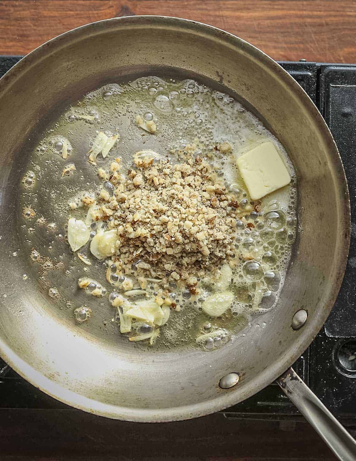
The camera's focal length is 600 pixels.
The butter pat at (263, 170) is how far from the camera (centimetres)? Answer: 43.7
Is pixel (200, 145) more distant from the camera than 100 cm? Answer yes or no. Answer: no
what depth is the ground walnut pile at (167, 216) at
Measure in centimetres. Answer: 42.5
